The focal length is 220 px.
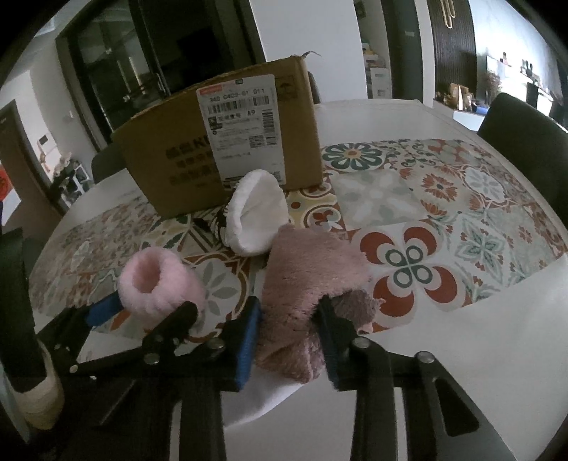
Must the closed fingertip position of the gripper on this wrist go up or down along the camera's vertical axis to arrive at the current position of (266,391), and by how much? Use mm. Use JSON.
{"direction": "down", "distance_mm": 52}

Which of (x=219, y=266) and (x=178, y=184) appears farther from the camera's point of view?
(x=178, y=184)

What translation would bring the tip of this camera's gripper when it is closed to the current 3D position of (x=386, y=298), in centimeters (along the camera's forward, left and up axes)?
(2.3, -7.5, -0.5)

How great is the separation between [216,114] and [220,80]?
0.035 meters

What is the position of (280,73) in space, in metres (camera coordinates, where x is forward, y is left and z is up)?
(0.151, 0.006, 0.151)

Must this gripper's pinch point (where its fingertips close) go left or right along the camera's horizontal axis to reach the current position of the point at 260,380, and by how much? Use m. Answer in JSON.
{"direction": "left", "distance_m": 0.018}

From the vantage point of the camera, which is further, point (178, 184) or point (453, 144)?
point (453, 144)

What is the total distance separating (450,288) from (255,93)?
0.240 meters

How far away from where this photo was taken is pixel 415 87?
194.8 centimetres

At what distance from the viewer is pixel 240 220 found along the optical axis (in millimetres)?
163

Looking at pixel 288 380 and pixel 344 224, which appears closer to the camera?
pixel 288 380

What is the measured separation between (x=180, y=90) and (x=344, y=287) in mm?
1728

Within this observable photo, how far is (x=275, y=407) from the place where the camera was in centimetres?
11.6

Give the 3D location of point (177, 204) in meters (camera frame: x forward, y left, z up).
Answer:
(0.263, 0.147, 0.053)

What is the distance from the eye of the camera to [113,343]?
16.6 centimetres

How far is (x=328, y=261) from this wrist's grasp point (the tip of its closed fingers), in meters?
0.036

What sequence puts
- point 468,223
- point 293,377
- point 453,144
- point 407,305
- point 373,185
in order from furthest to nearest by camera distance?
point 453,144 → point 373,185 → point 468,223 → point 407,305 → point 293,377

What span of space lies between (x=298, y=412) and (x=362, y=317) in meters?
0.077

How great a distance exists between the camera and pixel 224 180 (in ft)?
0.788

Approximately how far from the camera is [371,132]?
34.0 centimetres

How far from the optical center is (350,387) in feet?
0.211

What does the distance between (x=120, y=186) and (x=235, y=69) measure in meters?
1.200

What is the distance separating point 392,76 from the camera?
2323 mm

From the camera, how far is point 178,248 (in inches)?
9.38

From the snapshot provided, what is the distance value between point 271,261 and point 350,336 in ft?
0.264

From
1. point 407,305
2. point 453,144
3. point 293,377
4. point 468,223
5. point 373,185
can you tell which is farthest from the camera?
point 453,144

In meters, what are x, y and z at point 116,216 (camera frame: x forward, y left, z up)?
(0.355, 0.359, 0.058)
